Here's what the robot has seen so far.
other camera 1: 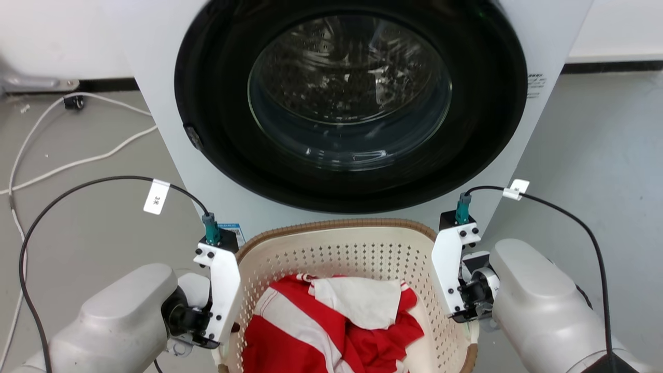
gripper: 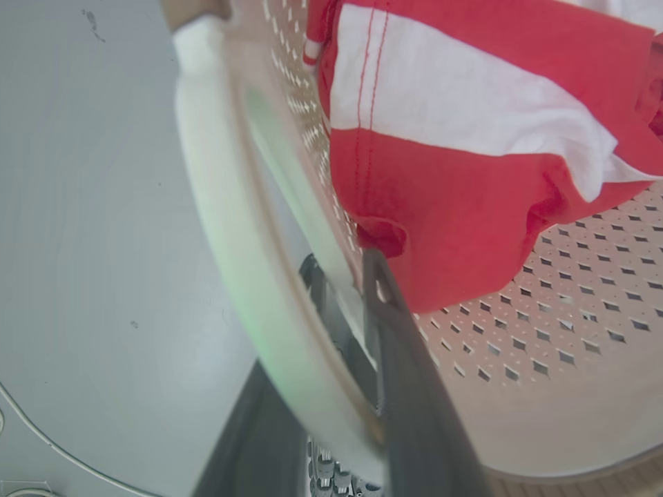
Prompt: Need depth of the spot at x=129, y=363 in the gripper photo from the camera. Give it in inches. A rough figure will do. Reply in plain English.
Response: 22 in or so.

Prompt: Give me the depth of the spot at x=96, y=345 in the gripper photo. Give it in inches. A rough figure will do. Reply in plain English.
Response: It's roughly 21 in from the lens.

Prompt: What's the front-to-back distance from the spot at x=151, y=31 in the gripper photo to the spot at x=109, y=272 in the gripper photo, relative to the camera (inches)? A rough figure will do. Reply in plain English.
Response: Estimated 3 in.

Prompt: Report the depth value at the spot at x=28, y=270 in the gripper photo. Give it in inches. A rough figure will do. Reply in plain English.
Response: About 20 in.

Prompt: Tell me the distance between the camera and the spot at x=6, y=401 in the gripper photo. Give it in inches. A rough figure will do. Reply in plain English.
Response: Somewhere near 22 in.

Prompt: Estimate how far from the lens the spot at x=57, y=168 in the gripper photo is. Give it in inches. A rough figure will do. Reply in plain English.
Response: 18 in from the camera.

